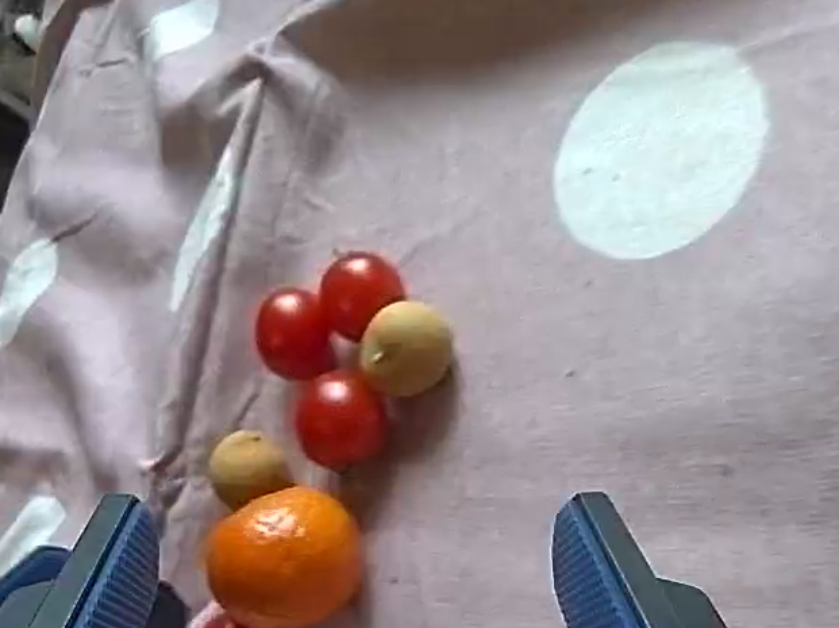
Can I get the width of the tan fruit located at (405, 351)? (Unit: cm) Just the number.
2.7

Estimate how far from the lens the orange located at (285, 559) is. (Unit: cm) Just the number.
20.4

